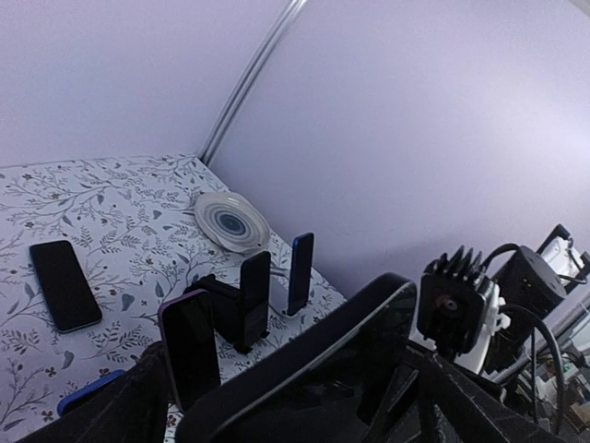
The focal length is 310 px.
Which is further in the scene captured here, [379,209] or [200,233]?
[379,209]

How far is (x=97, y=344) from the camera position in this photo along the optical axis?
0.322m

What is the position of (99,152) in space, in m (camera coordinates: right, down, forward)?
(-0.423, -0.141, 0.592)

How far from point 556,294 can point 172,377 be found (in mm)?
365

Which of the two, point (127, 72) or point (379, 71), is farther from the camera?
point (379, 71)

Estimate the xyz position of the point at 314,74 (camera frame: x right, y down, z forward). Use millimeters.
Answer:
(57, -356, 729)

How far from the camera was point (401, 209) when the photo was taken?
0.691m

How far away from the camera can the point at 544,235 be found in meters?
0.540

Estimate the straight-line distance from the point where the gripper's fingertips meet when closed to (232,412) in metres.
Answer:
0.051

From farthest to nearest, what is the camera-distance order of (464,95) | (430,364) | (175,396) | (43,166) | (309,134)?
(309,134), (464,95), (43,166), (175,396), (430,364)

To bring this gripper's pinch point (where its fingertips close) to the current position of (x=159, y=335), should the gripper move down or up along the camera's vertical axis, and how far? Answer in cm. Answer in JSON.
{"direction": "down", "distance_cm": 11.3}

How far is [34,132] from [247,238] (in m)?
0.495

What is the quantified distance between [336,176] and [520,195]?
43.7cm

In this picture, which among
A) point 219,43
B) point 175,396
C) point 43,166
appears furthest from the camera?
point 219,43

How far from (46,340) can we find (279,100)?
72.9cm

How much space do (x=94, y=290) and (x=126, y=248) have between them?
0.108 metres

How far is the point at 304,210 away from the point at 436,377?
0.729 m

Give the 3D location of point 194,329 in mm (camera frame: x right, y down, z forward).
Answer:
(-109, 125, 323)

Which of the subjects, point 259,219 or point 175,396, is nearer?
point 175,396

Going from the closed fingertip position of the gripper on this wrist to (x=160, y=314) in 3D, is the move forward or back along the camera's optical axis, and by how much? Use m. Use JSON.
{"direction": "forward", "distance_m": 0.192}

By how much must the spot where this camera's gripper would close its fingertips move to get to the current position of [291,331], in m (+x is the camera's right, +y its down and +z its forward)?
(0.000, 0.156, 0.453)

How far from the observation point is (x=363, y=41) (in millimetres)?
657

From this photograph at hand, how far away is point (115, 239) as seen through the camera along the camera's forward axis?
1.552 ft

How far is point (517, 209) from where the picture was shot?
1.852 feet

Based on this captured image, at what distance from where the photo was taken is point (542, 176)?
525mm

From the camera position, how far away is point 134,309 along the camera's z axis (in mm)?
399

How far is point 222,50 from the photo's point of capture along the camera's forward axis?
0.667 meters
